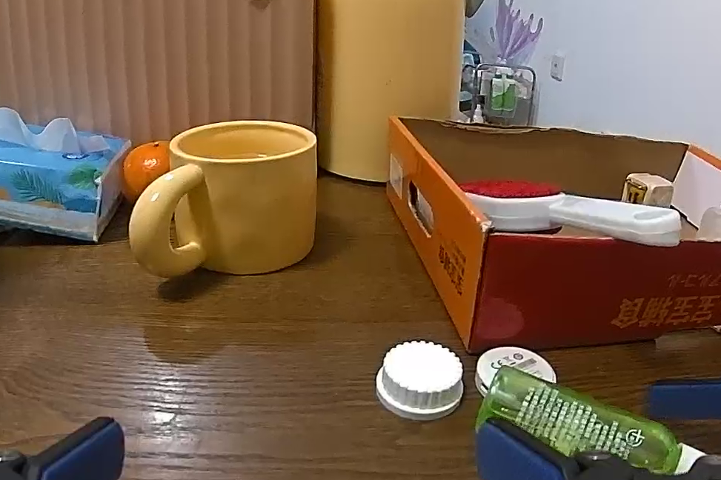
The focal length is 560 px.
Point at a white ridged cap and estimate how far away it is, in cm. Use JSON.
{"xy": [417, 381], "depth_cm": 24.3}
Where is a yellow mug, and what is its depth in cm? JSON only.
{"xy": [236, 191], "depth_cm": 32.4}
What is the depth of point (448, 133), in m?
0.450
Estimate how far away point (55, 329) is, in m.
0.300
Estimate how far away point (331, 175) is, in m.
0.521
